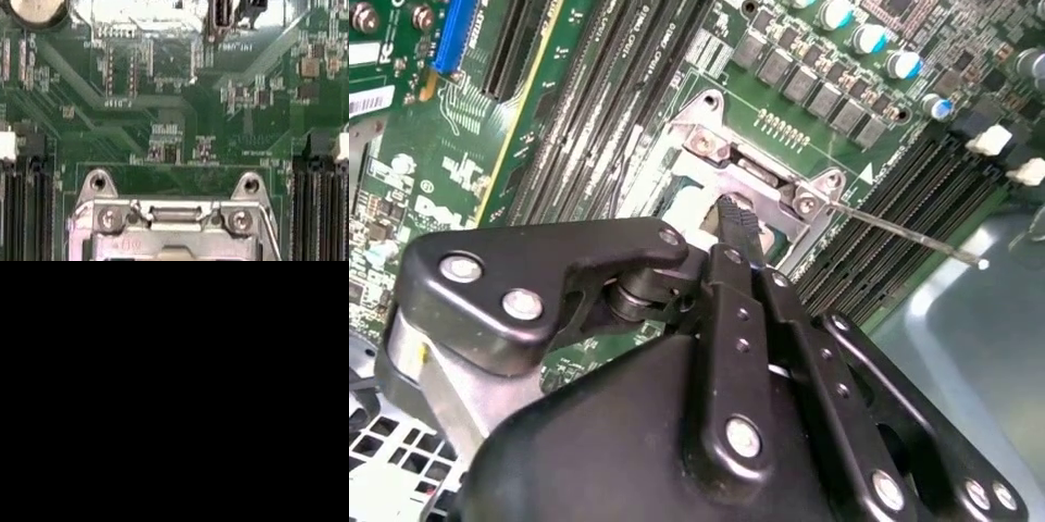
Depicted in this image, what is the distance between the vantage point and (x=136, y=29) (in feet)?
0.597

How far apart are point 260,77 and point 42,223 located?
96 mm

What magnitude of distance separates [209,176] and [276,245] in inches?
1.39

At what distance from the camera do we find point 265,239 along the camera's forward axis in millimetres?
177

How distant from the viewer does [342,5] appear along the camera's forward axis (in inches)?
7.44

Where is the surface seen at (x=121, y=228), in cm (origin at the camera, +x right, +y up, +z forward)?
(-1.9, -3.4, 17.0)

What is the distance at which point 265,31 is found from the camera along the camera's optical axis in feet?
0.609

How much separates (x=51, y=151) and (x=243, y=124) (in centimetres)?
7.1

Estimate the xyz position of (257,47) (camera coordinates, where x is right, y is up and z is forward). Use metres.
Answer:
(0.030, 0.031, 0.185)

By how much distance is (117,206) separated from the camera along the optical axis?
171mm

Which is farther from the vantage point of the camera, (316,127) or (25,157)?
(316,127)

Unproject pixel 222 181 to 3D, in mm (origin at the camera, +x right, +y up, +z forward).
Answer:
(18, -19, 180)

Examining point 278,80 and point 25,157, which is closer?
point 25,157

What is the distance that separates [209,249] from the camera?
6.71 inches

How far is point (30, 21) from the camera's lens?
0.173m

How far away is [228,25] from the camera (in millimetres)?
172

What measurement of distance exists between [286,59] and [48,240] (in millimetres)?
109

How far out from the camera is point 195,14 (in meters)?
0.184
